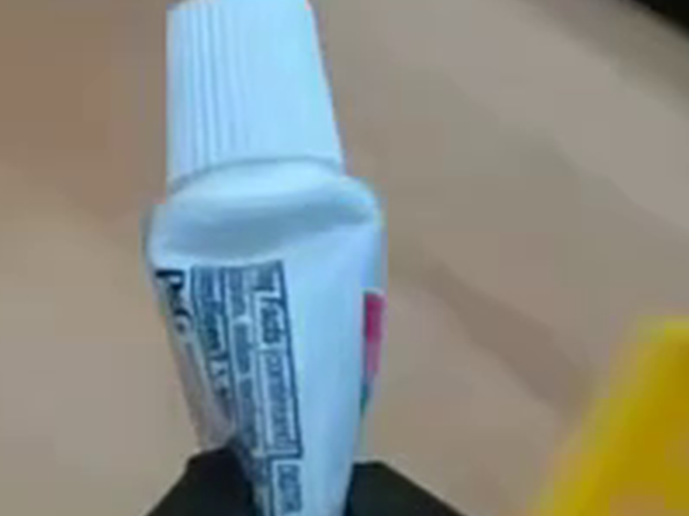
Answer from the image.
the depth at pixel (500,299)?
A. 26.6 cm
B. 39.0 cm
A
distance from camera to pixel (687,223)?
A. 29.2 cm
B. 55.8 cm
A
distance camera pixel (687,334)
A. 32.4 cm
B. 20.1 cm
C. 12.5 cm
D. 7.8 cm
B
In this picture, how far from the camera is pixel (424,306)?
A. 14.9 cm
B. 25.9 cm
B
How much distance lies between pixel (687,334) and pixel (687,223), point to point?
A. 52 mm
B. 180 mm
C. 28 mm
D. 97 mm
D
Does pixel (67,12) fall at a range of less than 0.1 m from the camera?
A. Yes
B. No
B
